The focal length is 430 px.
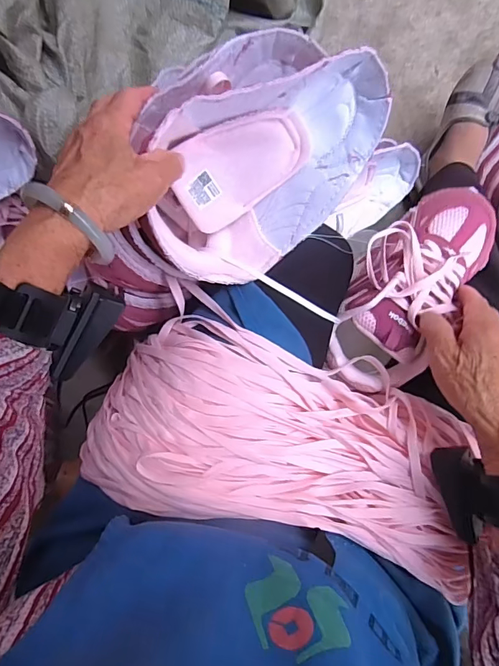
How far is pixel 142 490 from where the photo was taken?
34.7cm

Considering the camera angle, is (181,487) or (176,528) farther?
(181,487)

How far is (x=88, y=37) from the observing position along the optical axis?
1.649ft

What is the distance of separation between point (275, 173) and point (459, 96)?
47.0 centimetres

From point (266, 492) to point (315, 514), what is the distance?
50 mm

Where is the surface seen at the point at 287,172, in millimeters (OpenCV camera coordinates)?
(33, -139, 374)

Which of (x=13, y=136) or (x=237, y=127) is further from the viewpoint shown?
(x=13, y=136)

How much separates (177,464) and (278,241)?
0.687 ft

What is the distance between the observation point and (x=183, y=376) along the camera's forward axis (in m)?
0.365

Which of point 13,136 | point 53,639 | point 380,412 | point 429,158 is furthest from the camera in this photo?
point 429,158

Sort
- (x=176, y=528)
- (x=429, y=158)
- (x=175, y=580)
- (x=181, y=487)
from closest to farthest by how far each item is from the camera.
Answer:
(x=175, y=580) < (x=176, y=528) < (x=181, y=487) < (x=429, y=158)

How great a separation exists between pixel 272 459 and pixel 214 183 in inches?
9.40

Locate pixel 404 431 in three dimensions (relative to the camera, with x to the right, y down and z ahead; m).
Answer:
(0.139, 0.088, 0.384)

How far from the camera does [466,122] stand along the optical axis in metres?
0.667

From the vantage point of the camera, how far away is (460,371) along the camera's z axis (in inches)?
13.13

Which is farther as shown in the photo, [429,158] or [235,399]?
[429,158]

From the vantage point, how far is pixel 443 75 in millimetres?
778

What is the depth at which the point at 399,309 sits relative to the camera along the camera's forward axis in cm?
39.6

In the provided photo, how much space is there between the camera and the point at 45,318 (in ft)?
0.884

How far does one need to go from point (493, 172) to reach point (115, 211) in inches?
25.57

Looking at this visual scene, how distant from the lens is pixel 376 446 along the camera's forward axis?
37.8 cm

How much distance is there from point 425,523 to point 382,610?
0.270 ft

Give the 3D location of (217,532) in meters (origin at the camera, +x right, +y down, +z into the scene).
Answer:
(-0.023, 0.142, 0.305)
